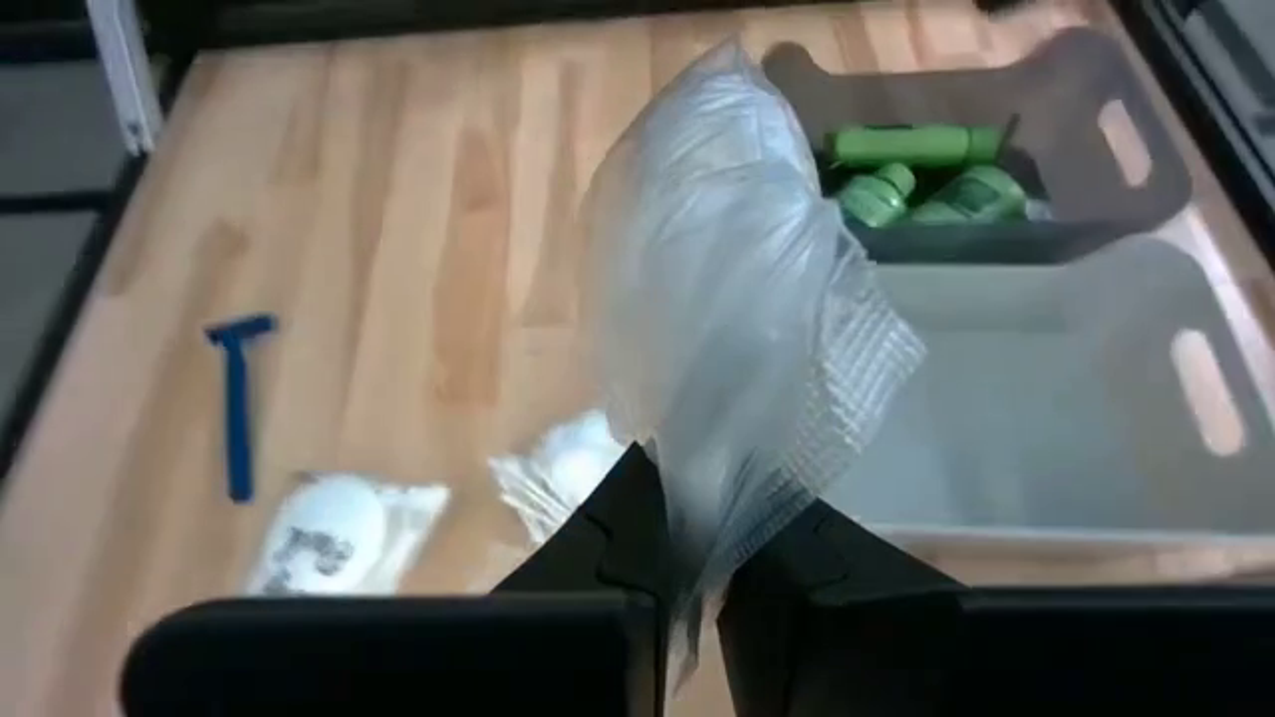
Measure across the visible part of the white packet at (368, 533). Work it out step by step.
True span ≈ 7.6 cm
Endpoints: (265, 533), (429, 533)
Span in pixels = 429 - 265 = 164 px
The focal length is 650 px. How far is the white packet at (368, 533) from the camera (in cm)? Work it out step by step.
Distance from the camera = focal length · true span / span in pixels = 650 · 7.6 / 164 = 30.1 cm
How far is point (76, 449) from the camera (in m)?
0.366
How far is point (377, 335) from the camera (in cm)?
39.1
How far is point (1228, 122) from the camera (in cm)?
41.7
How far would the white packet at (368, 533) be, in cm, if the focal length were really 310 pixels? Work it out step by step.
Distance from the camera = focal length · true span / span in pixels = 310 · 7.6 / 164 = 14.4 cm
